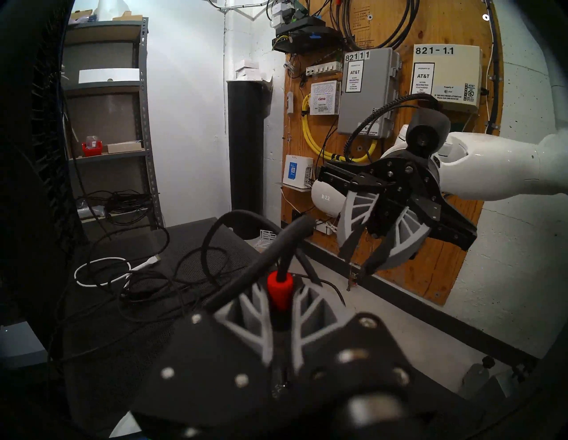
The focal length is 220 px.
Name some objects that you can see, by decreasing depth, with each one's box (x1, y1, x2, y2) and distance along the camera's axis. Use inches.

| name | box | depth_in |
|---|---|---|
| black cylinder | [228, 81, 264, 239] | 59.5 |
| white box | [235, 59, 259, 72] | 55.0 |
| white box | [283, 155, 314, 189] | 53.9 |
| yellow cable | [302, 94, 377, 163] | 48.7 |
| brown cardboard box | [107, 141, 144, 154] | 44.2 |
| white box | [310, 80, 341, 115] | 43.4 |
| red plastic bin | [82, 140, 103, 157] | 39.2 |
| white electronic device | [306, 61, 343, 76] | 38.4 |
| white box | [78, 68, 140, 83] | 37.1 |
| gray utility box | [337, 48, 402, 138] | 32.7 |
| white box | [410, 44, 482, 113] | 23.9 |

